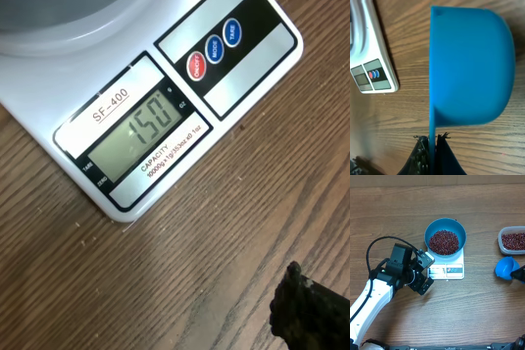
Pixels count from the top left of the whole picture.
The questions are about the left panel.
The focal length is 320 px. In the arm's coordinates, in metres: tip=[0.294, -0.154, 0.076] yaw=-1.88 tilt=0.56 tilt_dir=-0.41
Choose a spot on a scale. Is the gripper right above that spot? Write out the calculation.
Scale: pixel (61, 95)
Where the gripper would land: (119, 248)
Offset right in the image ≈ -0.032 m
Offset up in the image ≈ 0.079 m
Image right, in the arm's axes = (cos(yaw), sin(yaw)) = (cos(-1.88), sin(-1.88)) = (-0.304, -0.953)
Image up, in the arm's axes = (-sin(yaw), cos(yaw)) = (0.953, -0.304)
Move = offset right × image right + offset up × image up = -0.032 × (-0.304, -0.953) + 0.079 × (0.953, -0.304) = (0.085, 0.006) m
Goal = tip + move = (0.294, -0.154) + (0.085, 0.006) = (0.379, -0.148) m
Distance to move = √(0.085² + 0.006²) = 0.085 m
Lined up (within 0.02 m)? 0.085 ≥ 0.02, so no
